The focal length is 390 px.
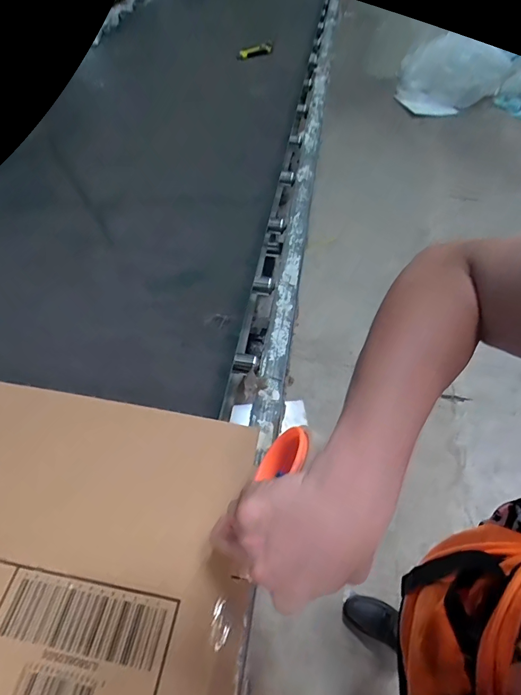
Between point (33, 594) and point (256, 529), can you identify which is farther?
point (33, 594)

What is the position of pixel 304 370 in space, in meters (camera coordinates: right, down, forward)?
(0.184, 0.097, 1.657)

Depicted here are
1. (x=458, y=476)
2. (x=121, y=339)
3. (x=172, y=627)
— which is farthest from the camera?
(x=458, y=476)

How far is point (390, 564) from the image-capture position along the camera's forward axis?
122.9cm

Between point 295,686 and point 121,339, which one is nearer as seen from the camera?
point 121,339

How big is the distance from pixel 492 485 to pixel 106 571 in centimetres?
143.2

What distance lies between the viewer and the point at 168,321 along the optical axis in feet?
2.364

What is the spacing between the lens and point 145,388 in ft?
2.245

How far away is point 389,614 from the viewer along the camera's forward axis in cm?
109.9

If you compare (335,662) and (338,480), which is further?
(335,662)

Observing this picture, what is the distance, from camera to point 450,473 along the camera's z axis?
1436 millimetres

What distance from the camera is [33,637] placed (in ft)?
1.090

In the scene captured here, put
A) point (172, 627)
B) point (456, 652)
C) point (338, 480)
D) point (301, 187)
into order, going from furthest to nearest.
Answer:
point (301, 187)
point (456, 652)
point (172, 627)
point (338, 480)

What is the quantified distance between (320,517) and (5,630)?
0.976 feet

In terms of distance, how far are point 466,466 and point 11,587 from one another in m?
1.530

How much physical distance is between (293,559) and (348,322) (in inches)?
63.50

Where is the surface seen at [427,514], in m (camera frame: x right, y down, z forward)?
(0.622, 0.624, 1.471)

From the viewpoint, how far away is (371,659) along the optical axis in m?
1.076

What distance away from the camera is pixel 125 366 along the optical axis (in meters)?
0.705

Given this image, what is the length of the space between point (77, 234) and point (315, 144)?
712mm

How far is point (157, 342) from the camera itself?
699 mm

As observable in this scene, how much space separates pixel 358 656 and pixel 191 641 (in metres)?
0.999

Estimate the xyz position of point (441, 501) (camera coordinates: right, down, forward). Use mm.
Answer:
(667, 569, 1455)
